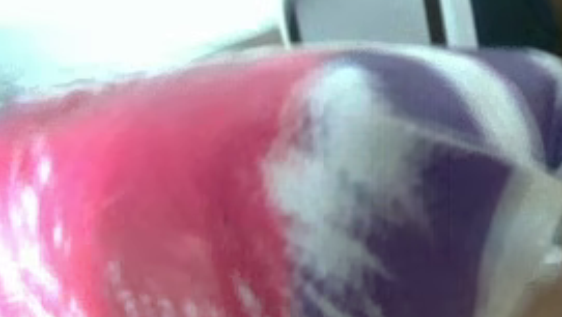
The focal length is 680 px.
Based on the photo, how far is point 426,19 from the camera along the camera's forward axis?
0.22 m

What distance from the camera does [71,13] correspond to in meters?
0.47

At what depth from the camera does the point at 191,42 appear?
0.50 m

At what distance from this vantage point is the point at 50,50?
56.4 cm

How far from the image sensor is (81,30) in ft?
1.66

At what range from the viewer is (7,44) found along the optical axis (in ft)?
1.84
